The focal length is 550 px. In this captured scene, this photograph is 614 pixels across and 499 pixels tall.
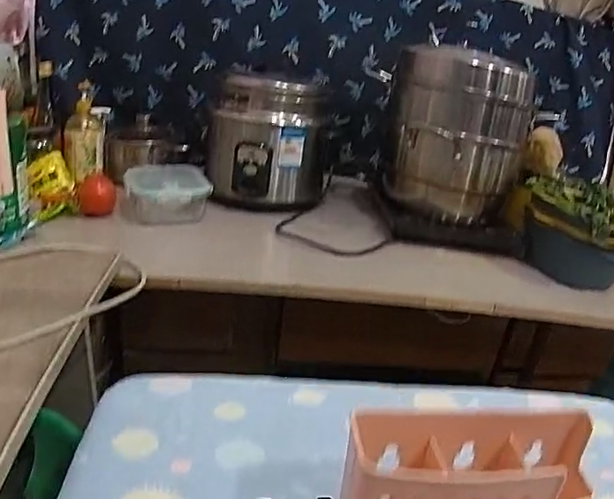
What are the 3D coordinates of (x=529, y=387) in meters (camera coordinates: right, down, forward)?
(0.451, 0.259, 1.004)

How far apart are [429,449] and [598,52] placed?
1.245m

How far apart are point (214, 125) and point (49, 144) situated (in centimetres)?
33.1

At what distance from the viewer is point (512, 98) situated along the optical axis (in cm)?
90.6

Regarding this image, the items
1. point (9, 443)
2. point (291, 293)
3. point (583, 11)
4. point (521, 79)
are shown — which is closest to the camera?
point (9, 443)

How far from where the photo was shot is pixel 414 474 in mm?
285

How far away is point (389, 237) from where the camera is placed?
3.273 ft

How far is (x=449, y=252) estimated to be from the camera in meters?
0.980

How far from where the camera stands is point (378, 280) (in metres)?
0.819

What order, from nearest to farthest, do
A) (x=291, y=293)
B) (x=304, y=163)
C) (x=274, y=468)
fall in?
1. (x=274, y=468)
2. (x=291, y=293)
3. (x=304, y=163)

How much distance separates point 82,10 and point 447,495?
4.149ft

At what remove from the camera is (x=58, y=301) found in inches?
23.40

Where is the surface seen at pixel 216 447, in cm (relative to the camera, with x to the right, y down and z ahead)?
(-8.7, 18.7, 49.0)

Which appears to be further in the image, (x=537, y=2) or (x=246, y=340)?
(x=537, y=2)

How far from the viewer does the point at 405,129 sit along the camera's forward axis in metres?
0.975

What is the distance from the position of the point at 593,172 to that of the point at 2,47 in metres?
1.400

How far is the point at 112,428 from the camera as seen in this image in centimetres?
49.8

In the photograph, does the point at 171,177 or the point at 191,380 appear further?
the point at 171,177

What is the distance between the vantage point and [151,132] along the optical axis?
1150mm

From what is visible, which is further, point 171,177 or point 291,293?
point 171,177

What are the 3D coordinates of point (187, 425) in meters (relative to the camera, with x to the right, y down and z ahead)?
(-0.120, 0.173, 0.515)

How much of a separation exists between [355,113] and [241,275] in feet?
2.148

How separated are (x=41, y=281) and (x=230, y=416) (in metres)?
0.313
